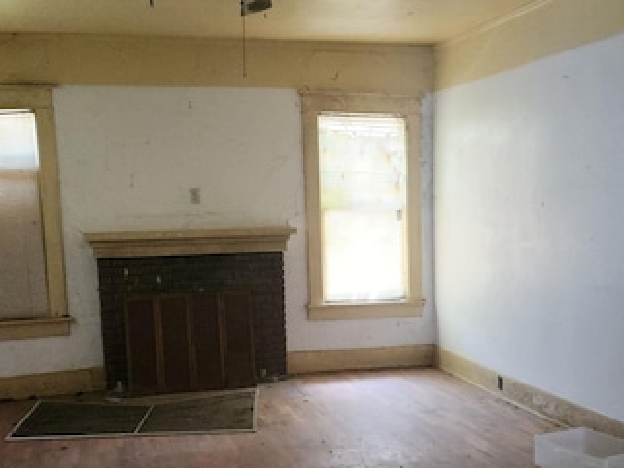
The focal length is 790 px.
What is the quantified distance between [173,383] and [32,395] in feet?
3.74

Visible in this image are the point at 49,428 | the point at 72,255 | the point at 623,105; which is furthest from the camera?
the point at 72,255

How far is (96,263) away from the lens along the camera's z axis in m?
6.50

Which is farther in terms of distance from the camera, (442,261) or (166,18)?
(442,261)

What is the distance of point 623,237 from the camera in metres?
4.60

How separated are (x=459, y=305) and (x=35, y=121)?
12.3 ft

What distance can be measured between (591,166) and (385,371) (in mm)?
2903

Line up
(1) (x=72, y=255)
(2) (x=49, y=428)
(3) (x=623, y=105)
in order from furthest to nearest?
(1) (x=72, y=255)
(2) (x=49, y=428)
(3) (x=623, y=105)

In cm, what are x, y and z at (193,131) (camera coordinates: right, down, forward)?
(-98, -84, 675)

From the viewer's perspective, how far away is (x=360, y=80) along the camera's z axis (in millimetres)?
7073

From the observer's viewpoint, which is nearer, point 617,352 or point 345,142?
point 617,352

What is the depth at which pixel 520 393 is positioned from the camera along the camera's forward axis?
5738 millimetres

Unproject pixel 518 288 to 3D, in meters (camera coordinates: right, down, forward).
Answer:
(1.51, 0.40, 5.78)

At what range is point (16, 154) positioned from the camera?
638 cm

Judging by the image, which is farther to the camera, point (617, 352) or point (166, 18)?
point (166, 18)

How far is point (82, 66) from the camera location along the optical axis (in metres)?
6.53

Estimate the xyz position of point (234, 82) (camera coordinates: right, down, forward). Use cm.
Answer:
(-64, -124, 682)

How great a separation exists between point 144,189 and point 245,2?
2.96m

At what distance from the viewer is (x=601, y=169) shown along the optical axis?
4.80 meters

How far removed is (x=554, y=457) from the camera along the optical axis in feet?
14.1

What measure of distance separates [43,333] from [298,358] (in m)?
2.15

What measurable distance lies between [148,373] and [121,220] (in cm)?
128

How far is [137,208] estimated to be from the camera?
6627mm
